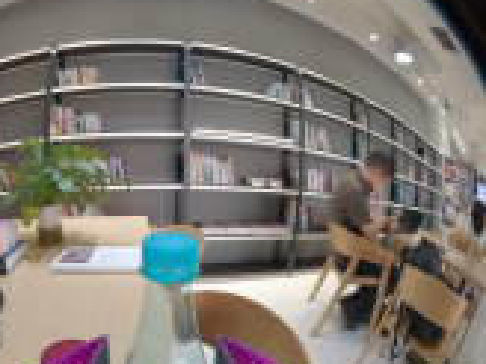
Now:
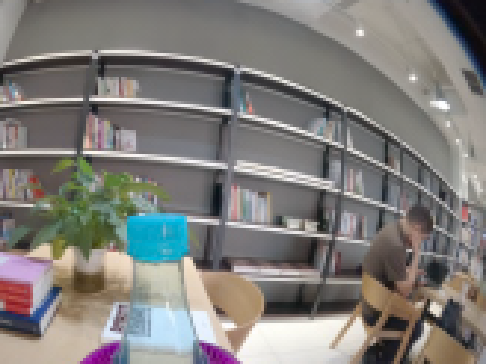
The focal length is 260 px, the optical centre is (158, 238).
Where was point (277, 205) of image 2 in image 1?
[239, 167]
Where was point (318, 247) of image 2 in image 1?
[288, 204]
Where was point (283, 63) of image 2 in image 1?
[235, 34]
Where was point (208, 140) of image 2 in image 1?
[166, 114]
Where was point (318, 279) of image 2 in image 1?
[290, 235]
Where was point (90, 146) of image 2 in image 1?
[56, 132]
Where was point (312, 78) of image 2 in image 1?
[266, 45]
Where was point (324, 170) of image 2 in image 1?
[286, 130]
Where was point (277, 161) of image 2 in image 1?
[235, 126]
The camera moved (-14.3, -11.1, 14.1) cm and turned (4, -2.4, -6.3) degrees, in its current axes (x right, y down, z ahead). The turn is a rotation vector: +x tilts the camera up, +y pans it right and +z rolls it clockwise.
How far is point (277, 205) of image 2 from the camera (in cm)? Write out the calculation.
Match in image 1: (239, 167)
Lens distortion: too large to triangulate
Depth ≈ 213.1 cm
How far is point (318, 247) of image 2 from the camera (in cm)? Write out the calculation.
Match in image 1: (288, 204)
Lens distortion: too large to triangulate
Depth ≈ 216.0 cm
